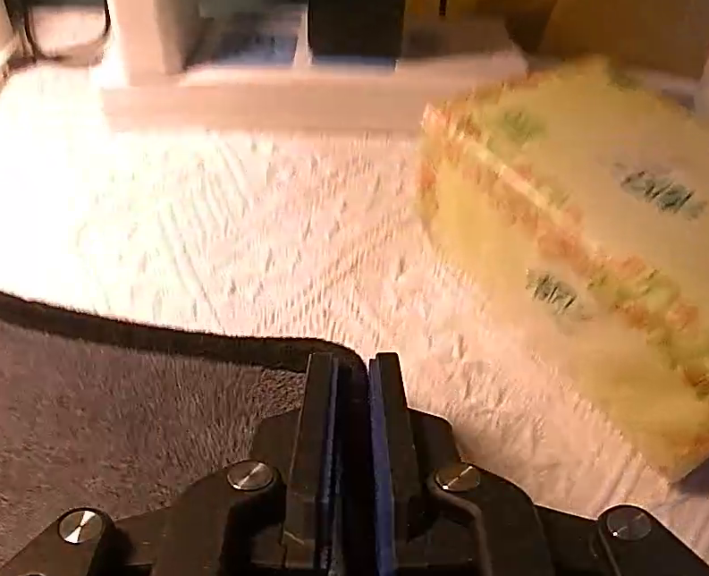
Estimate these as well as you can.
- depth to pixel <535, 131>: 14.2 cm
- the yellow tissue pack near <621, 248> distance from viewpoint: 11.8 cm
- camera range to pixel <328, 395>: 10.4 cm
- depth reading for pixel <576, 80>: 16.1 cm
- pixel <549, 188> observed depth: 12.9 cm
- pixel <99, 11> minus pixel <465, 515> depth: 19.8 cm
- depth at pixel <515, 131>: 14.2 cm
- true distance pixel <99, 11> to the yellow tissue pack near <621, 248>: 30.2 cm
